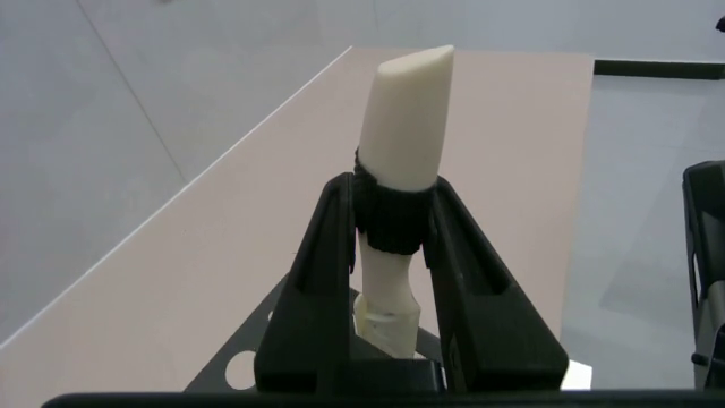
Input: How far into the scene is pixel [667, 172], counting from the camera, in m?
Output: 1.623 m.
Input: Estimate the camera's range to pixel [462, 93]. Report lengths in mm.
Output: 743 mm.
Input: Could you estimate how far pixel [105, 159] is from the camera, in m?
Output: 0.503 m.
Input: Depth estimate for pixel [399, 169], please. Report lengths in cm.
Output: 9.4 cm.
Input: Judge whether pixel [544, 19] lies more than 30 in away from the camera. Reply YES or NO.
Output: YES.
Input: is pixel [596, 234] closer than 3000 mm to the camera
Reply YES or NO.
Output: YES.
